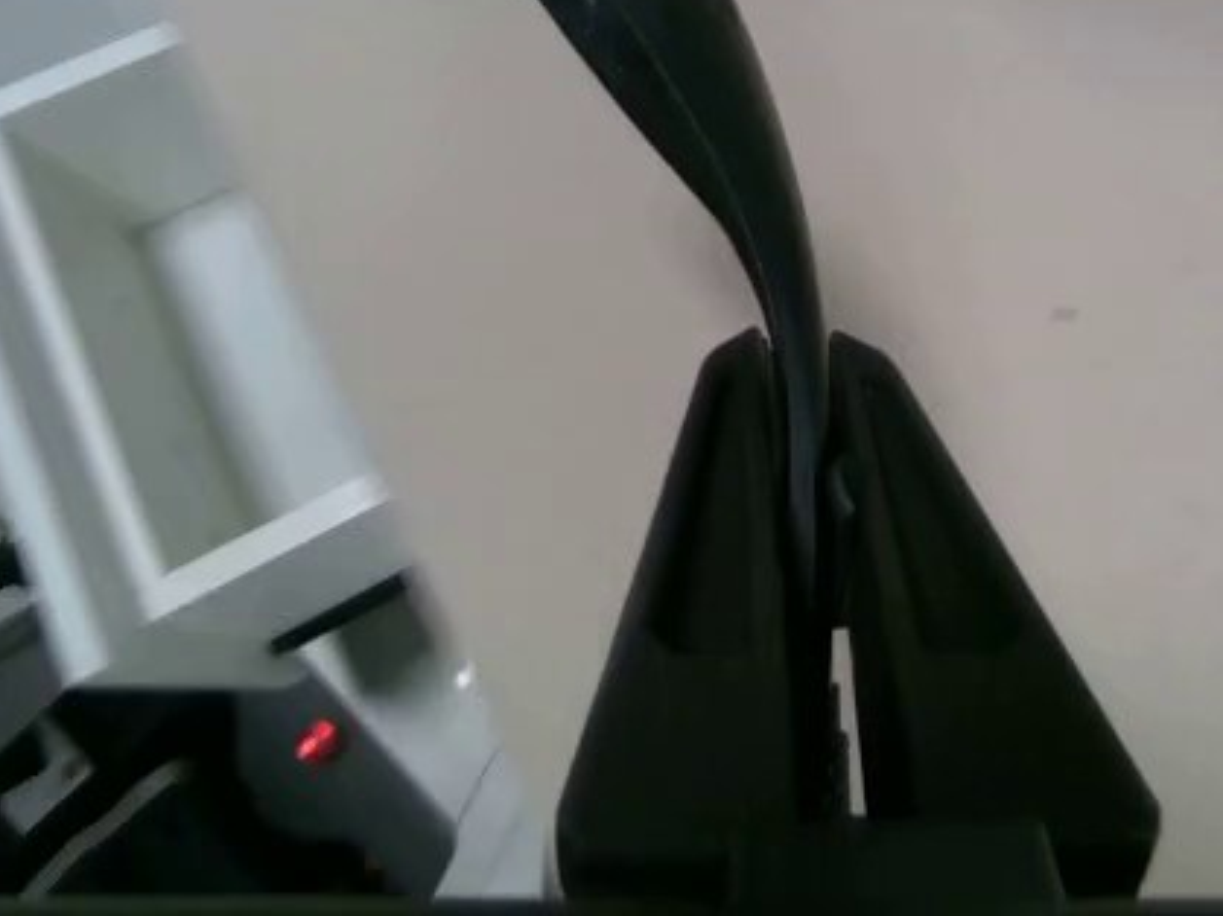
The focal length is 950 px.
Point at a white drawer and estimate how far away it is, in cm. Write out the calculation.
Pixel: (191, 491)
Edge pixels: (46, 70), (256, 683)
Span in the image = sqrt((256 - 46)^2 + (683 - 70)^2) = 648 px
Actual span: about 38.1 cm
Distance from the camera = focal length * actual span / span in the image = 950 * 38.1 / 648 = 55.9 cm
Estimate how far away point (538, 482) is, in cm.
19.2
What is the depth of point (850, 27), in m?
0.23
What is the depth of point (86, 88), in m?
0.55
